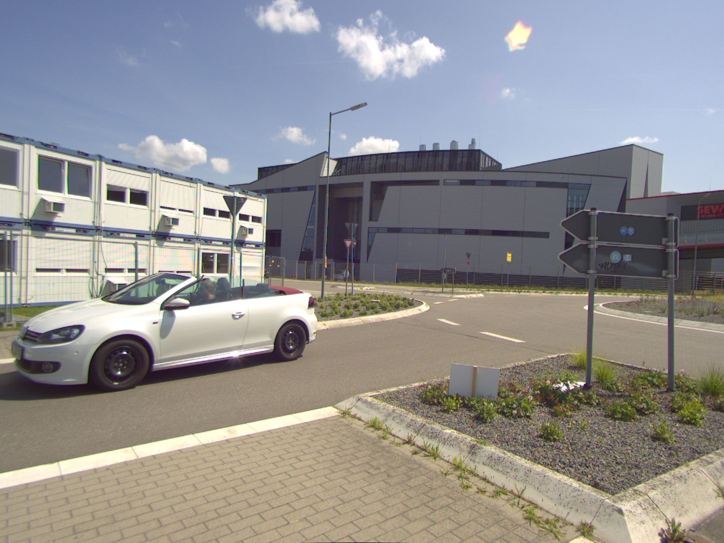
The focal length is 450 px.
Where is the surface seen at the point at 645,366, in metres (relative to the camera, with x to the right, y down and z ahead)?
(4.00, 1.29, 6.31)

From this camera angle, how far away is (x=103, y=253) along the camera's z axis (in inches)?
701

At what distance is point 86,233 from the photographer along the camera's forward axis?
17.1 meters

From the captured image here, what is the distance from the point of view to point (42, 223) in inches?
626

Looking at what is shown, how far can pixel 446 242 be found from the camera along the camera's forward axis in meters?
58.0

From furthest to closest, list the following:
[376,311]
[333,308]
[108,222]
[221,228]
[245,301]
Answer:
[221,228] > [108,222] > [376,311] > [333,308] > [245,301]

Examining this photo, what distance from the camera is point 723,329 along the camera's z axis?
11.9m

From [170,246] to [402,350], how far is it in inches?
635

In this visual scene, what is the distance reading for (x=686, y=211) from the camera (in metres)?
63.1

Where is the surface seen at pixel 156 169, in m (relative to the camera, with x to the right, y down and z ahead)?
(-9.06, -4.31, 19.57)

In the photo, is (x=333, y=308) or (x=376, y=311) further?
(x=376, y=311)

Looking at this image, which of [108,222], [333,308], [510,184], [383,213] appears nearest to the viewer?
[333,308]

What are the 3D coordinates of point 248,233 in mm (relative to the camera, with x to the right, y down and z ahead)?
(-6365, -2061, 24904)

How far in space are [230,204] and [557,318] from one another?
1007 cm

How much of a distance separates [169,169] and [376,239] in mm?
42270

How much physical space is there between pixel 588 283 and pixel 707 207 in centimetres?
7145

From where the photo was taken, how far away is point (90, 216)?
56.4 ft

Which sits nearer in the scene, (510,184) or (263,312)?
(263,312)

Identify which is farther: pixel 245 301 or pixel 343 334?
pixel 343 334

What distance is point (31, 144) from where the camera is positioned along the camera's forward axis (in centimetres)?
1533

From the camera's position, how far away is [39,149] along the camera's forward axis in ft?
51.1

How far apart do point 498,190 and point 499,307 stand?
42.5 metres

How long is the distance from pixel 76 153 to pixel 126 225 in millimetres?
3169
